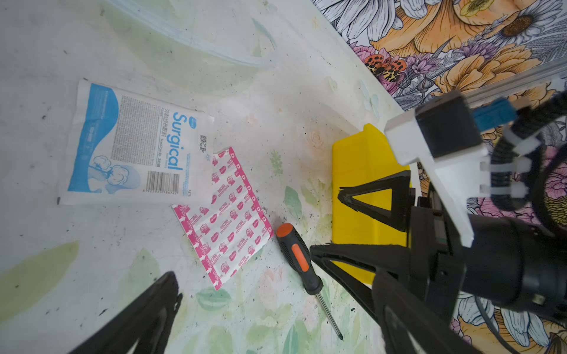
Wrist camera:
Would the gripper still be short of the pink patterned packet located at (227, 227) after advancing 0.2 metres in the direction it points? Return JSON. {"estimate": false}
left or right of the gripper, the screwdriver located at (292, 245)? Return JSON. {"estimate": "right"}
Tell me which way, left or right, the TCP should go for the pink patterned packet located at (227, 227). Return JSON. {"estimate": "left"}
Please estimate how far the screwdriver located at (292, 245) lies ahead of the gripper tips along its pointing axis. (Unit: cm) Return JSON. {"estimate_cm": 11.3}
